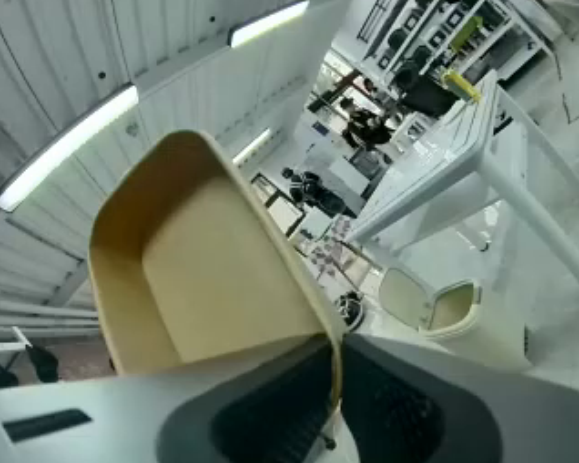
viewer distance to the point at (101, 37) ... 61 inches
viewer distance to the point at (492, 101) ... 26 inches
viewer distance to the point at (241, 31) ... 87 inches
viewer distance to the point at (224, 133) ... 177 inches
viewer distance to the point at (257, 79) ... 157 inches
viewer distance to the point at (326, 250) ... 115 inches
